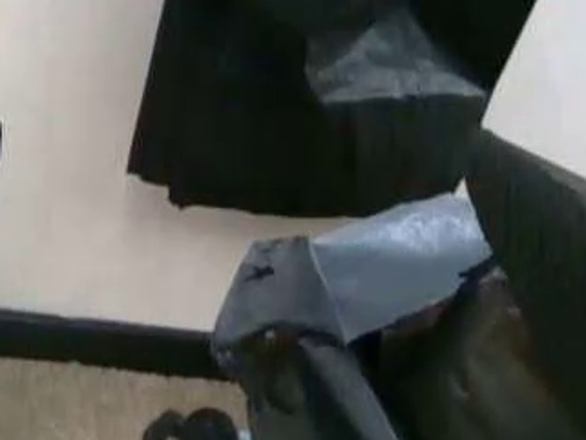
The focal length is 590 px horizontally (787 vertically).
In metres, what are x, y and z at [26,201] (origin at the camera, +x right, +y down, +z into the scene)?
(-0.268, -0.012, 0.566)

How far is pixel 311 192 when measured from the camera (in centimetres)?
57.6

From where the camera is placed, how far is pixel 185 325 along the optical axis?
0.690m

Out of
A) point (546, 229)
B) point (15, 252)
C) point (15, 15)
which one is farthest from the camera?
point (15, 252)

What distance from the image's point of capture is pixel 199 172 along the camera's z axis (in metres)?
0.533

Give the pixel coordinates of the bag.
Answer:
(369, 342)

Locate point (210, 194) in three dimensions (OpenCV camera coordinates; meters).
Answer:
(-0.076, -0.018, 0.549)

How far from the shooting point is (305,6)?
479mm

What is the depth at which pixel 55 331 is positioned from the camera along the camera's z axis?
644 millimetres

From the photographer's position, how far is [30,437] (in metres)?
0.594

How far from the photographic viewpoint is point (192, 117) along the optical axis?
19.81 inches

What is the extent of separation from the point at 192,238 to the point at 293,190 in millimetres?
133

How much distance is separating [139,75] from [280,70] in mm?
139

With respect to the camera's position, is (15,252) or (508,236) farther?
(15,252)

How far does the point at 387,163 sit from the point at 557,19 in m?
0.205

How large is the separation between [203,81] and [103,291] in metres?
0.251

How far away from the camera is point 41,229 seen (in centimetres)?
58.5

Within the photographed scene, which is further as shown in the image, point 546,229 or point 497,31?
point 497,31
